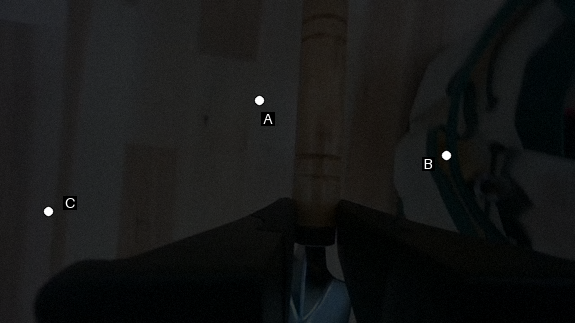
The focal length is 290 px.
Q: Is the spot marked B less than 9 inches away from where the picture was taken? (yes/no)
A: Yes.
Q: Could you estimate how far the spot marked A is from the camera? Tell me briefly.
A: 9.2 inches or so.
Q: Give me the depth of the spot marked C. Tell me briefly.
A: 8.2 inches or so.
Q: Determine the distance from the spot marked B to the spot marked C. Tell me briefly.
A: Close to 10.6 inches.
